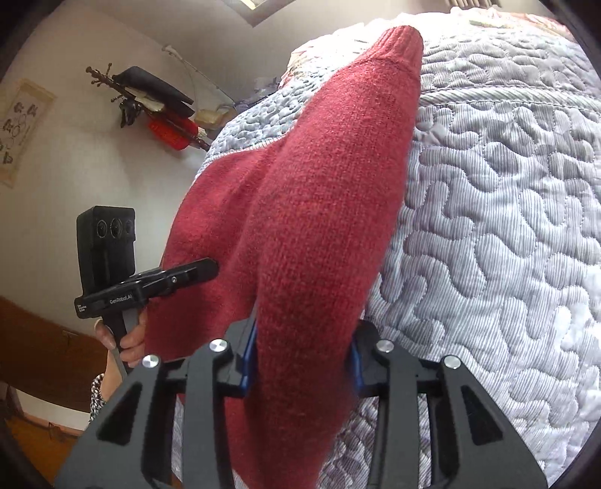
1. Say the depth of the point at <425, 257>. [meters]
Roughly 0.146 m
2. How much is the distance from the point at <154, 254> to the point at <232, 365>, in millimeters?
Roughly 2168 mm
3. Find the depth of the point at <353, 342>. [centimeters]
Roughly 8.9 cm
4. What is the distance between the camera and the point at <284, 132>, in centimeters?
Roughly 26.0 cm
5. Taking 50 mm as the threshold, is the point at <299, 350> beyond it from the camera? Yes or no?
Yes
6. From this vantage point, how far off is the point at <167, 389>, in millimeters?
Roughly 65 mm
